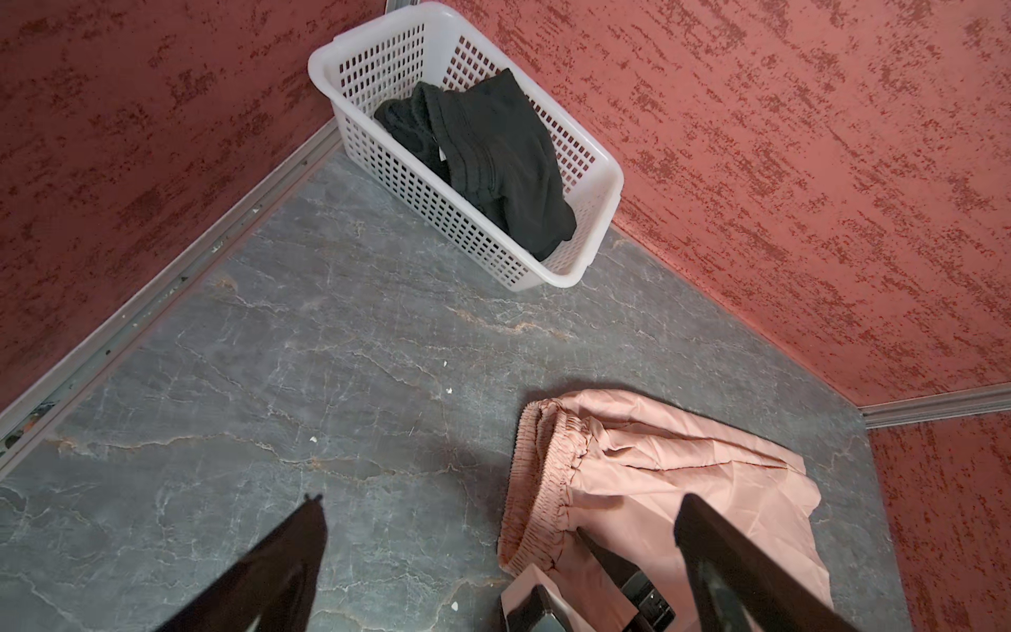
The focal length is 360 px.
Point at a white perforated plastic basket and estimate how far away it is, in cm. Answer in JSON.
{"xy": [416, 45], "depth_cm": 47.6}
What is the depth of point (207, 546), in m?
0.267
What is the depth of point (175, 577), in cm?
25.4
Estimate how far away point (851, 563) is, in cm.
57.7
